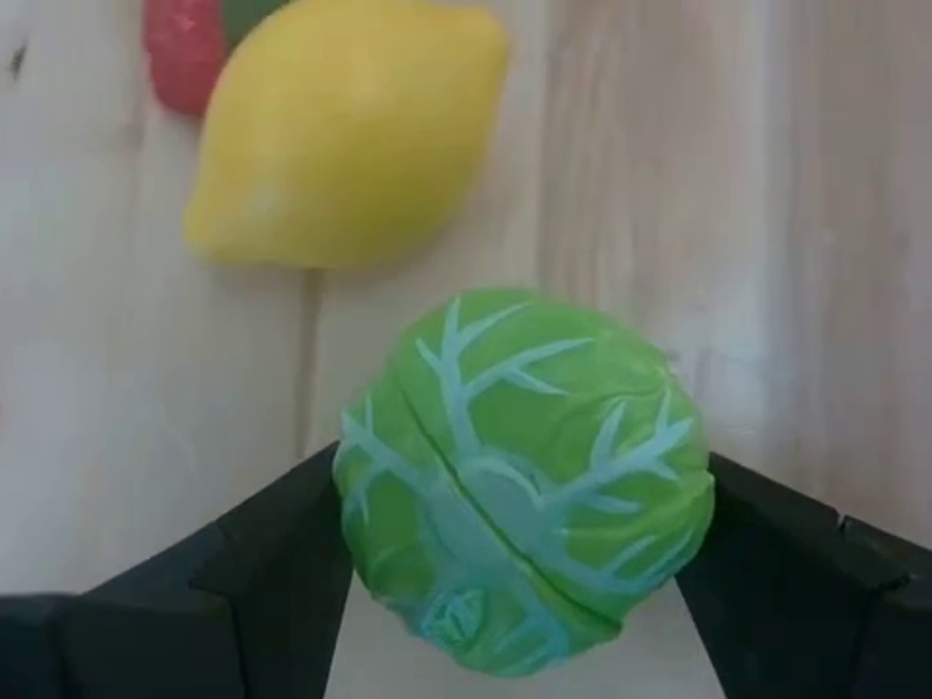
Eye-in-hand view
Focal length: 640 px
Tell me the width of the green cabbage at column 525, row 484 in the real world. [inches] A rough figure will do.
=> My estimate is 2 inches.
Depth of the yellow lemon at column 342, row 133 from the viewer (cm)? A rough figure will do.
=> Around 9 centimetres.
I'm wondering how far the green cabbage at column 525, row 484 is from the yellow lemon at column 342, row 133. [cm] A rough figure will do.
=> About 6 centimetres, straight-line.
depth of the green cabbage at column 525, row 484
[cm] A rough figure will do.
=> Estimated at 7 centimetres.
